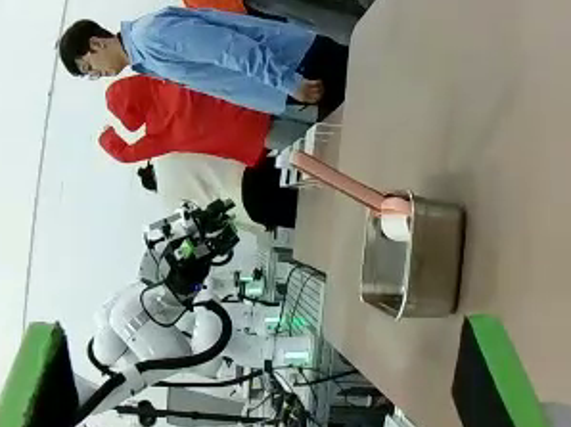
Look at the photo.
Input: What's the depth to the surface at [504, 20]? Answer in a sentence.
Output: The distance between the lens and the surface at [504, 20] is 59.4 centimetres.
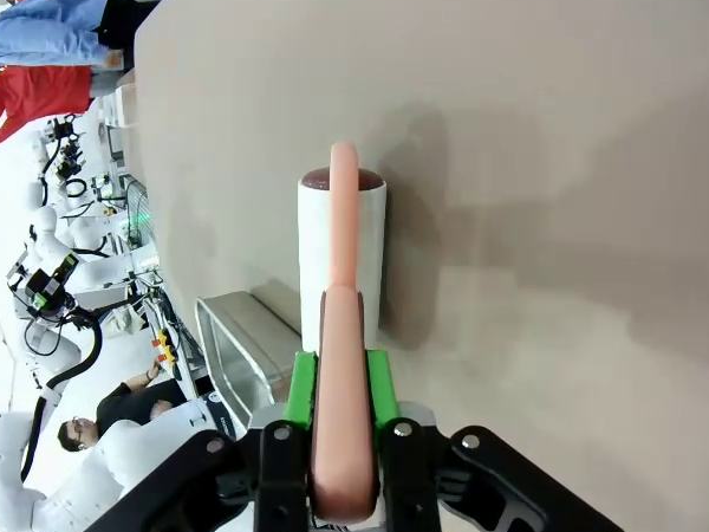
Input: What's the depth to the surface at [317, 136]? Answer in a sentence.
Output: The distance between the lens and the surface at [317, 136] is 27.1 centimetres.
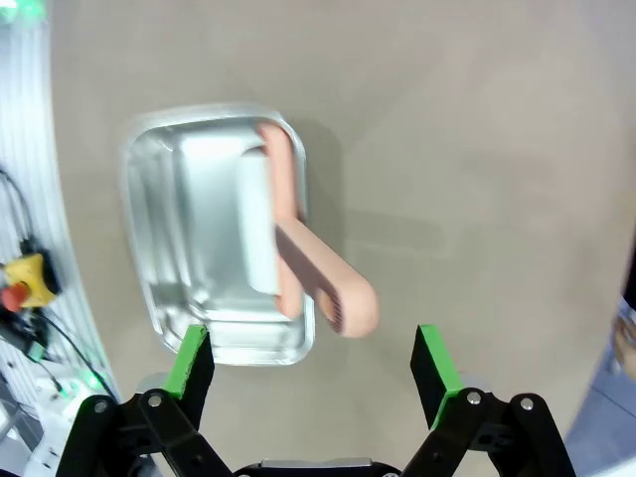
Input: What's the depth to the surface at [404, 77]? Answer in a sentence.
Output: The distance between the lens and the surface at [404, 77] is 25.3 centimetres.
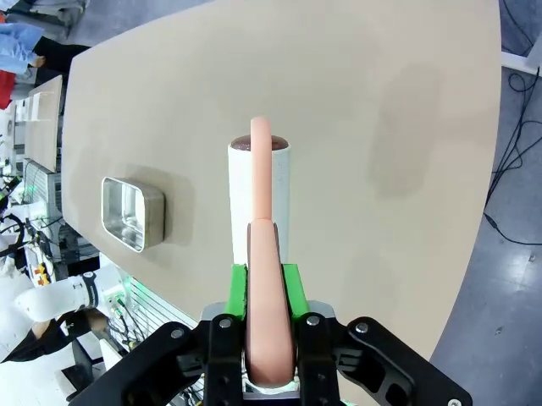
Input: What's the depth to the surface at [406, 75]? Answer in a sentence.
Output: The distance between the lens and the surface at [406, 75] is 31.0 centimetres.
